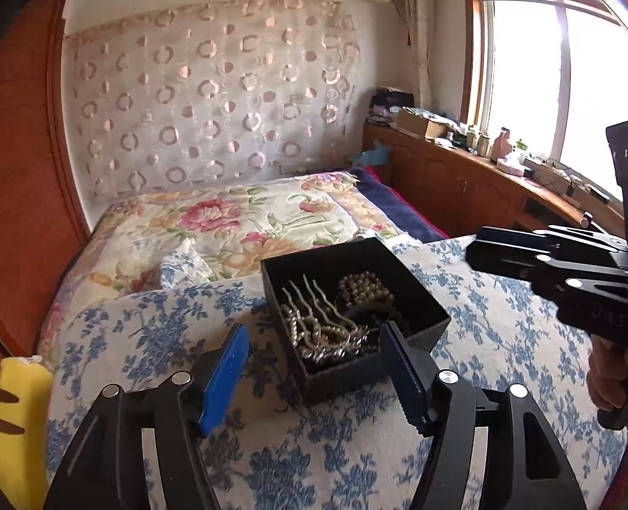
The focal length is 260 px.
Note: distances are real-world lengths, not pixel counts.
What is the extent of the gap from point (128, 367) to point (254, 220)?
85.5 cm

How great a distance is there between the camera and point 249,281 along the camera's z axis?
297mm

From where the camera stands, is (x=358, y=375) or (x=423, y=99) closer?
(x=358, y=375)

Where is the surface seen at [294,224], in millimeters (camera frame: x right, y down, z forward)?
(-76, -117, 987)

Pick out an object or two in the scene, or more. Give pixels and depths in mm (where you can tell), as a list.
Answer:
- blue-flowered cloth (504, 337): 228 mm
- floral quilt (232, 228): 947 mm
- black jewelry box (416, 333)
- wooden cabinet (462, 182): 1287 mm

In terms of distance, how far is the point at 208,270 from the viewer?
0.70m

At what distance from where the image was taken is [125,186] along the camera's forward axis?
158.5cm

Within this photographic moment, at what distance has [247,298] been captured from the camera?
10.86 inches

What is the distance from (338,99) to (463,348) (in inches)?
83.04

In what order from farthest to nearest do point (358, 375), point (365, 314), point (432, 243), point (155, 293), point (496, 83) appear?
point (496, 83) > point (432, 243) > point (155, 293) > point (365, 314) > point (358, 375)

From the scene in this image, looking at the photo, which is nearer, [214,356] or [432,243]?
[214,356]

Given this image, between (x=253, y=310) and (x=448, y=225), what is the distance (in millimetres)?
1535

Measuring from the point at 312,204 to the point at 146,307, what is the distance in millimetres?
941

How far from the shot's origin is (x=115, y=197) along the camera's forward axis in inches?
62.52

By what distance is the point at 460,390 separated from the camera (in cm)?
6.0

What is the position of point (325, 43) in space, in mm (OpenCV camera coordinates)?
(89, -1655, 1512)

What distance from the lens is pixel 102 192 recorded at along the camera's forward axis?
4.942ft

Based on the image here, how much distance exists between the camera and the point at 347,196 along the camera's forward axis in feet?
4.01
